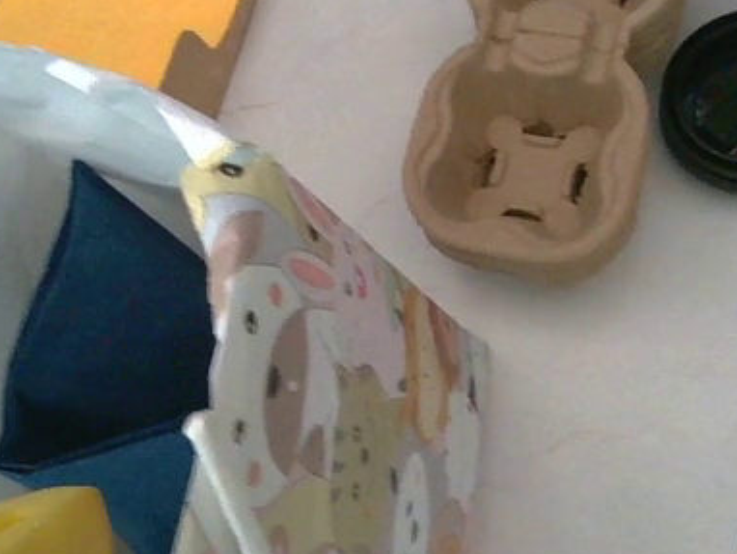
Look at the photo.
Operator: How far from the camera would you say pixel x=342, y=417 is in centimeters? A rough figure will do.
Robot: 19 centimeters or so.
Operator: Depth-wise, which is further back, pixel x=346, y=43 or pixel x=134, y=197?
Robot: The more distant is pixel x=346, y=43.
Operator: What's the z-distance of pixel x=365, y=443 from the camera in centimeters? A rough figure will do.
Robot: Approximately 21 centimeters.
Operator: camera to pixel x=284, y=526 longer than camera to pixel x=510, y=178? Yes or no?
Robot: no
